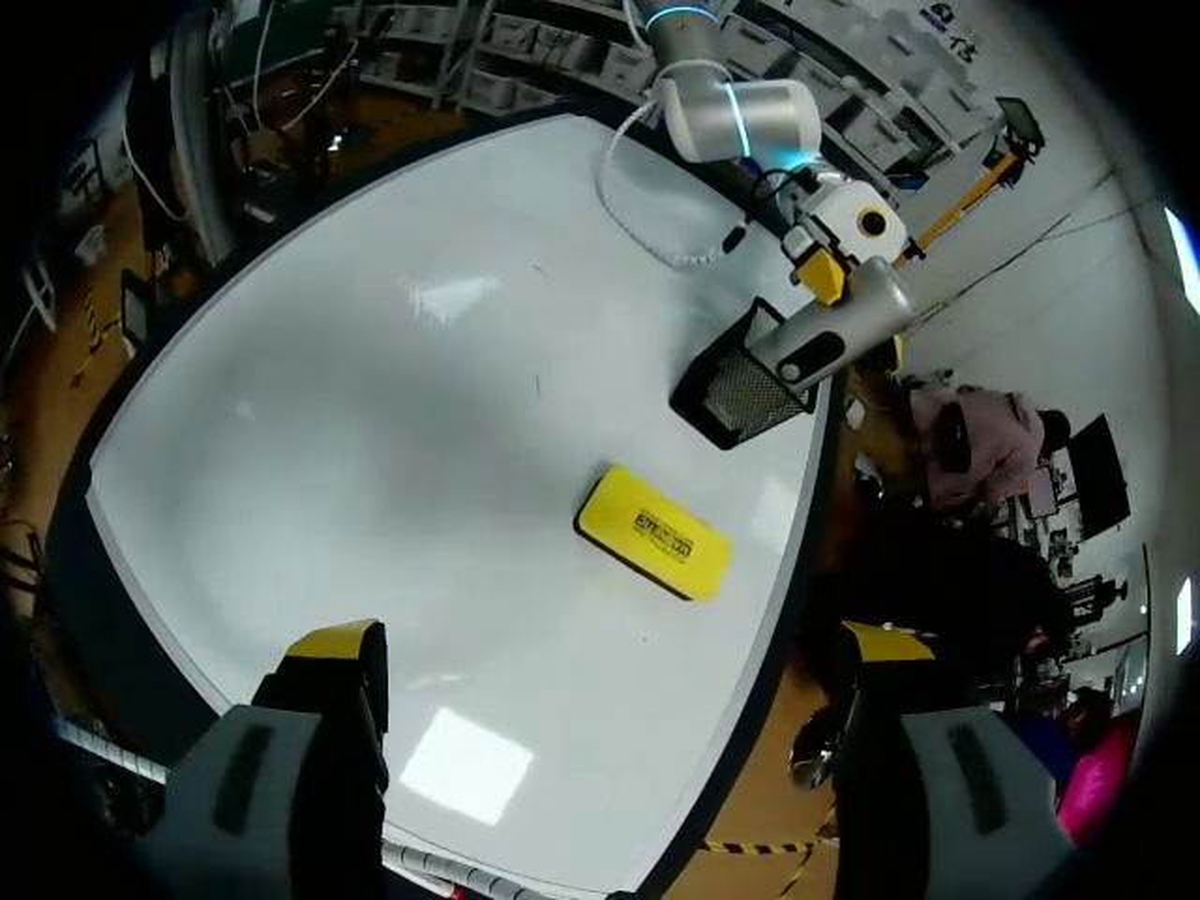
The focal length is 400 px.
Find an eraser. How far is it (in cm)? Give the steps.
Position in the image: (655, 533)
Endpoints: (634, 571), (678, 505)
Size in pixels = √((678 - 634)² + (571 - 505)²) = 79 px
Actual size ≈ 5.5 cm
Depth = focal length × actual size / size in pixels = 400 × 5.5 / 79 = 27.8 cm
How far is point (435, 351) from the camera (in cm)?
27.1
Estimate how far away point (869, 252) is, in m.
0.236
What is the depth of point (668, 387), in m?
0.342
